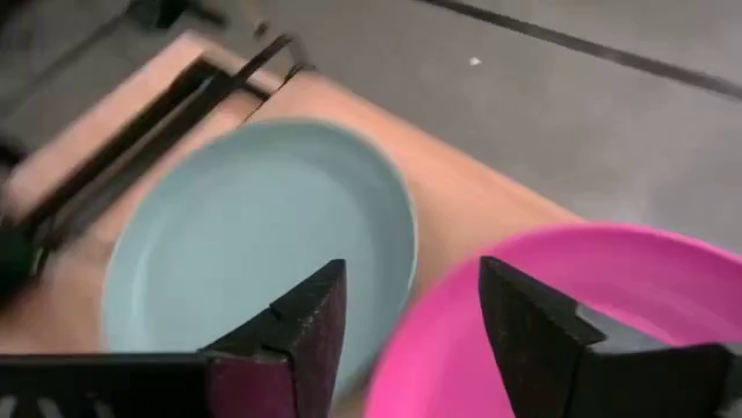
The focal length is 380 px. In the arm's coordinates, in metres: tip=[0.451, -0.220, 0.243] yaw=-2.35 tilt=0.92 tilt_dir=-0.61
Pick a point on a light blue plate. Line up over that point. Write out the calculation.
Light blue plate: pixel (251, 232)
Spot straight below the gripper: (433, 322)
Error right in the image ~ -0.112 m
Error up in the image ~ 0.068 m
Image right, in the arm's axes = (cos(yaw), sin(yaw)) = (cos(-2.35), sin(-2.35)) = (-0.703, -0.711)
Image up, in the arm's axes = (-sin(yaw), cos(yaw)) = (0.711, -0.703)
Move = error right * image right + error up * image up = -0.112 * (-0.703, -0.711) + 0.068 * (0.711, -0.703) = (0.127, 0.032) m
Target = tip + move = (0.451, -0.220) + (0.127, 0.032) = (0.578, -0.188) m
Length of the move = sqrt(0.127**2 + 0.032**2) = 0.131 m
Already lined up (within 0.02 m)? 0.131 >= 0.02, so no
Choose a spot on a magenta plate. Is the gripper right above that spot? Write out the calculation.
Magenta plate: pixel (591, 261)
Spot straight below the gripper: (433, 322)
Error right in the image ~ 0.069 m
Error up in the image ~ 0.024 m
Image right, in the arm's axes = (cos(yaw), sin(yaw)) = (cos(-2.35), sin(-2.35)) = (-0.703, -0.711)
Image up, in the arm's axes = (-sin(yaw), cos(yaw)) = (0.711, -0.703)
Move = error right * image right + error up * image up = 0.069 * (-0.703, -0.711) + 0.024 * (0.711, -0.703) = (-0.031, -0.066) m
Target = tip + move = (0.451, -0.220) + (-0.031, -0.066) = (0.420, -0.286) m
Length of the move = sqrt((-0.031)**2 + (-0.066)**2) = 0.073 m
Lined up (within 0.02 m)? 0.073 >= 0.02, so no
